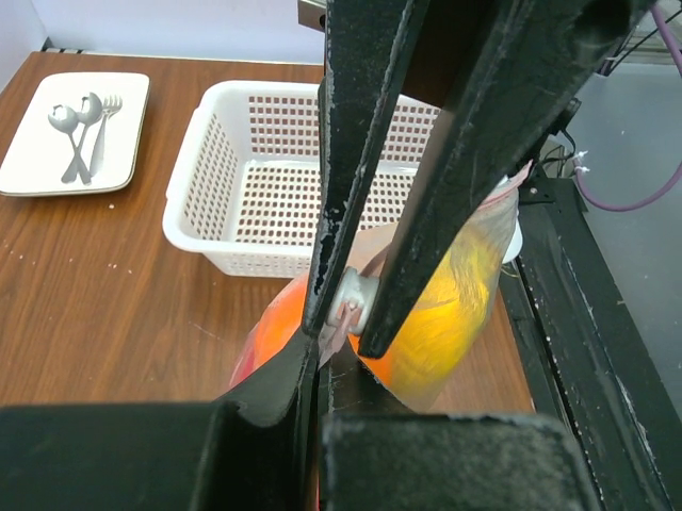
[request] How distant is the surface at <62, 275> from the surface at <663, 219>, in mm?
[reply] Around 780 millimeters, point to point.
[request] What's the length of the vector from the surface at <247, 319> to the surface at <413, 282>, in mm?
[reply] 384 millimeters or so.
[request] Estimate, in the real 3D scene, the distance from the surface at <475, 489> to the surface at <471, 101>. I need it in mm.
[reply] Roughly 63 millimeters.
[request] Tell me the distance between the camera and the surface at <62, 275>. I need it in mm.
[reply] Roughly 460 millimeters from the viewpoint.
[request] am i right that the surface at <471, 101> is further from camera than the surface at <247, 319>
Return a boolean.
[reply] False
